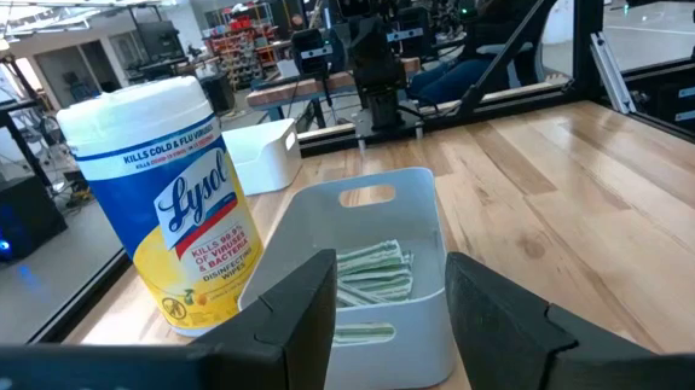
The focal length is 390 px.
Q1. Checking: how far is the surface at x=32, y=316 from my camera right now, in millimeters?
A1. 2358

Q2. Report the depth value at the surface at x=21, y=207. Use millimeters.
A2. 3243

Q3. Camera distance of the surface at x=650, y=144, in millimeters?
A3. 472

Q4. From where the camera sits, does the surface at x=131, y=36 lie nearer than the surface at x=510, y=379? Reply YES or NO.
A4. NO

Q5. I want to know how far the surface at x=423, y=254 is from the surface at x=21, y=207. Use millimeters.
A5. 3946

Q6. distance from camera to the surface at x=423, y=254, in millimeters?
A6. 379

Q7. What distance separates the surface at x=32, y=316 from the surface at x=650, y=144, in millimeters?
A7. 3042

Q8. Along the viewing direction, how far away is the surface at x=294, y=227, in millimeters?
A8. 370

